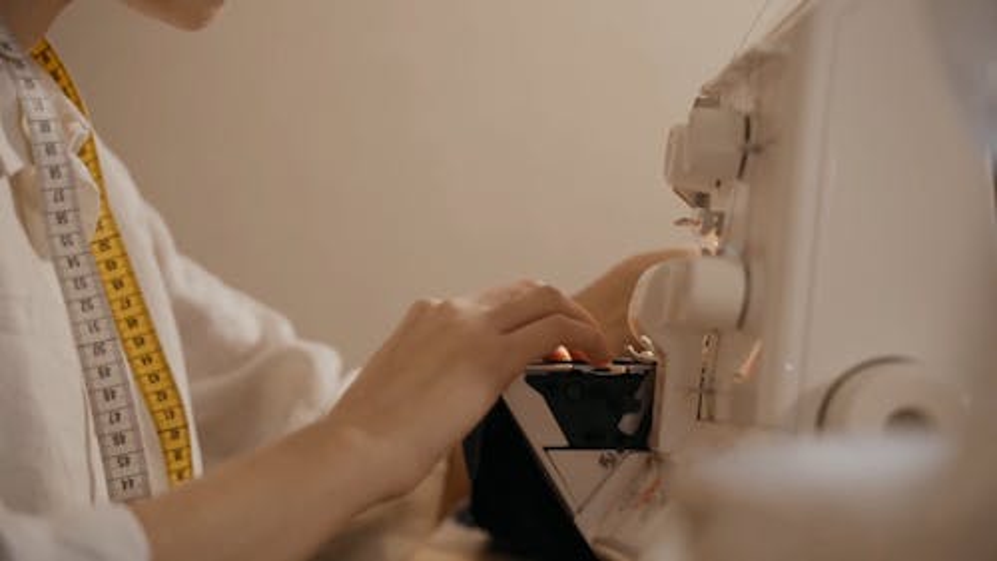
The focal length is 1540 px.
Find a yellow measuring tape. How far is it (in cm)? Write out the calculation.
Pixel: (128, 304)
Endpoints: (44, 40), (184, 480)
Size in pixels = sqrt((184 - 44)^2 + (480 - 40)^2) = 462 px
Real size ≈ 32.3 cm
Depth = focal length * real size / size in pixels = 1540 * 32.3 / 462 = 107.7 cm
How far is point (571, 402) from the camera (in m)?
0.884
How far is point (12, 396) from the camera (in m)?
0.924
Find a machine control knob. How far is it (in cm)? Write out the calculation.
Pixel: (894, 400)
Endpoints: (826, 402), (964, 400)
Size in pixels = sqrt((964 - 826)^2 + (402 - 400)^2) = 138 px
Real size ≈ 6.2 cm
Depth = focal length * real size / size in pixels = 1540 * 6.2 / 138 = 69.2 cm
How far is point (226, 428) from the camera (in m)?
1.362
